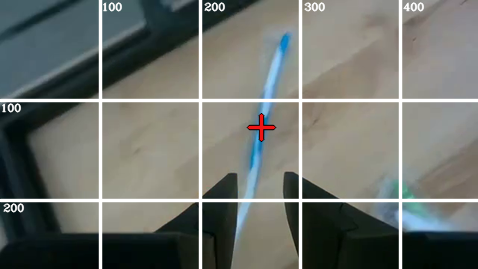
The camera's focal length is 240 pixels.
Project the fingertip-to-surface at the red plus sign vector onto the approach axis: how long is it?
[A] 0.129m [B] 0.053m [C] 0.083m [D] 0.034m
C
